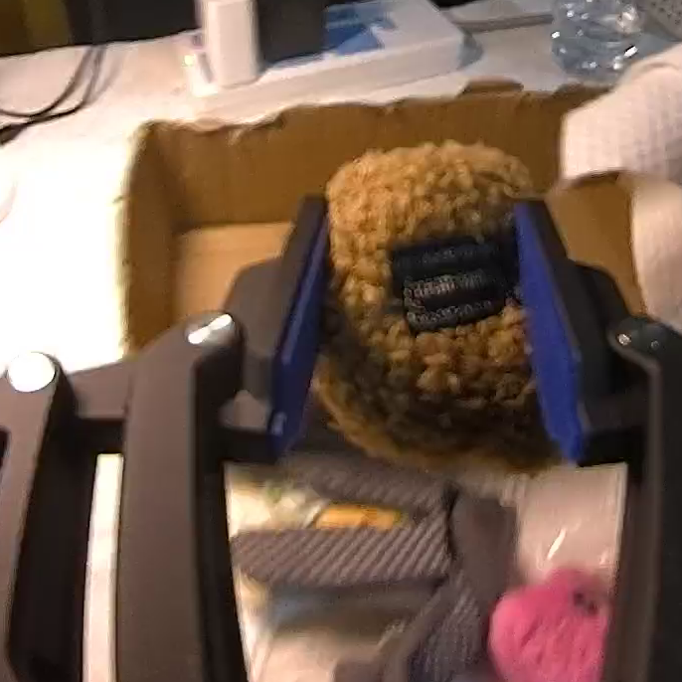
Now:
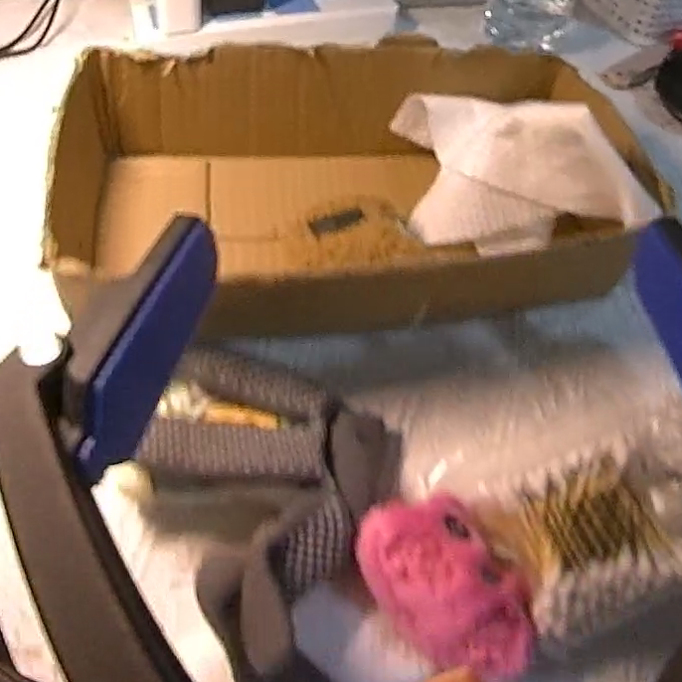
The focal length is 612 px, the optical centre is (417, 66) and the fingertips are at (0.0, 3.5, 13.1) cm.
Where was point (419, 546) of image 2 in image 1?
[553, 630]
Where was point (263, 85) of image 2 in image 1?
[339, 146]
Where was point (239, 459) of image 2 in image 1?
[361, 563]
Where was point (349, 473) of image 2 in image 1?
[474, 562]
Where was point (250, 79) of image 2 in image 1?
[324, 140]
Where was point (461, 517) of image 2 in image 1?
[587, 591]
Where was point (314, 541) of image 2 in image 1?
[449, 640]
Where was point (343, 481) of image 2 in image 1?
[470, 572]
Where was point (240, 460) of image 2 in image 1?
[362, 564]
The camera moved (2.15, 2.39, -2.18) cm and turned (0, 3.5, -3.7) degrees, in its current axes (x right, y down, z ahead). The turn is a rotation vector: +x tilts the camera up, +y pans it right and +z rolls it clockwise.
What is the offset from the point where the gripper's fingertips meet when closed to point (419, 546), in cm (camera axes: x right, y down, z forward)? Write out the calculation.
Match in image 1: (553, 630)
Lens distortion: too large to triangulate
Estimated depth ≈ 14.2 cm
Right of the camera ≈ 0.0 cm
Down from the camera ≈ 14.4 cm
From the fingertips = (right, down, depth) - fingertips = (0.0, 14.4, 14.2) - (0.0, 3.5, 13.1) = (0.0, 10.9, 1.1) cm
Between the fingers? no
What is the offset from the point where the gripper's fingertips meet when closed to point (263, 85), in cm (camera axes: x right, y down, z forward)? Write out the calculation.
Match in image 1: (339, 146)
Lens distortion: small
Without the rotation = (339, 146) rotated by (0, -3.5, 3.7) degrees = (296, 140)
Disparity in y = 140 - 85 = 55 px
Pixels from centre = 140 - 66 = 74 px
Depth = (focal length × move down - pixels from centre × move ahead) / disparity = (612 × 2.39 - 74 × (-2.18)) / 55 = (1462.68 - (-161.32)) / 55 = 1624 / 55 = 29.5 cm
Right of the camera ≈ -7.6 cm
Down from the camera ≈ 1.0 cm
From the fingertips = (right, down, depth) - fingertips = (-7.6, 1.0, 29.5) - (0.0, 3.5, 13.1) = (-7.6, -2.5, 16.4) cm
Between the fingers? no
